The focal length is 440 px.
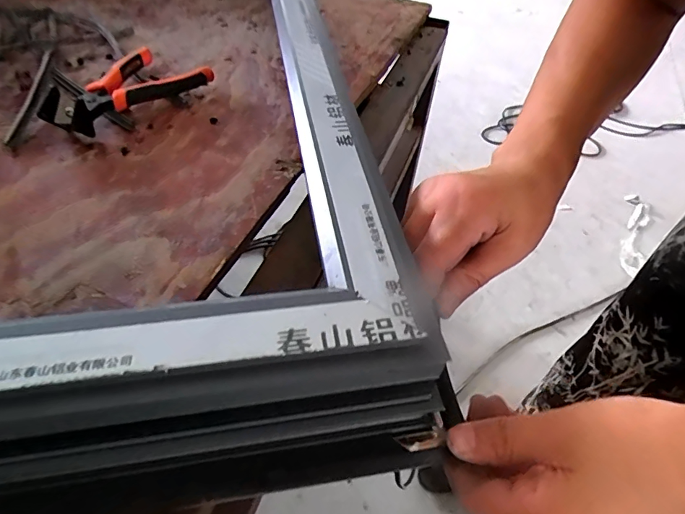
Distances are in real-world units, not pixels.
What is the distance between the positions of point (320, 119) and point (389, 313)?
172 mm

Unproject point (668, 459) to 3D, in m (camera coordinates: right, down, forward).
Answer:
(0.137, 0.085, 0.186)

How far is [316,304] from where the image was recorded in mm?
206

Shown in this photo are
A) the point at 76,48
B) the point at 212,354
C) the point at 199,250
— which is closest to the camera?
the point at 212,354

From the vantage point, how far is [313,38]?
418 millimetres

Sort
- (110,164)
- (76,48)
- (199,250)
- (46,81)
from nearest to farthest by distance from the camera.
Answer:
(199,250) → (110,164) → (46,81) → (76,48)

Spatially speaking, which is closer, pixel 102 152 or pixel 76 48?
pixel 102 152

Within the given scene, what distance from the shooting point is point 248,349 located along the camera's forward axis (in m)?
0.187

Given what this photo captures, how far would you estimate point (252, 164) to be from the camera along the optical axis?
40.3cm

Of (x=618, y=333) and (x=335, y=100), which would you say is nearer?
(x=335, y=100)

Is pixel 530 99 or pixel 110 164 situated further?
pixel 110 164

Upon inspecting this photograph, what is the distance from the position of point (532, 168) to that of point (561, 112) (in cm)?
5.7

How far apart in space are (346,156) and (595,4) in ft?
0.757

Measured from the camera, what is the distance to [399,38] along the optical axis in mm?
642

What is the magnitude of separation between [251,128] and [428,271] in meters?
0.282

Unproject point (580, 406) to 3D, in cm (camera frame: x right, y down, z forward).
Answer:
(11.6, 7.3, 21.6)

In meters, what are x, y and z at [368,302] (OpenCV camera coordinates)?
(0.012, 0.021, 0.209)

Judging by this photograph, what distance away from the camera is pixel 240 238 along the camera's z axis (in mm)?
341

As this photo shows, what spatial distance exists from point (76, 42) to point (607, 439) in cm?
66.5

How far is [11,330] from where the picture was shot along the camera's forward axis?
18.7cm

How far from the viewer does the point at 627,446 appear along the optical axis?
19.4 centimetres

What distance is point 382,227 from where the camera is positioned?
0.244m

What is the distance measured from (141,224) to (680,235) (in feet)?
1.707
